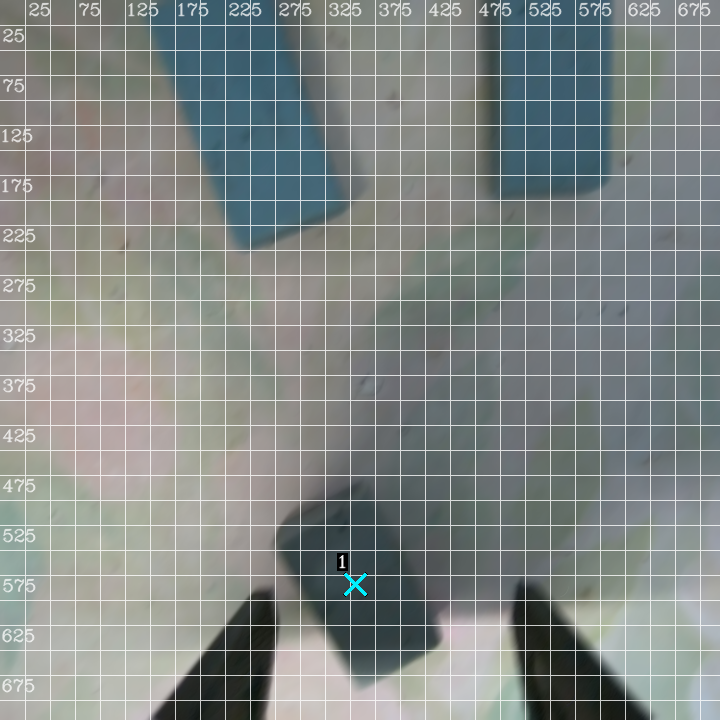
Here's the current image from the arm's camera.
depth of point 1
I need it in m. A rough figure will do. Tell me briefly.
Its depth is about 0.10 m.
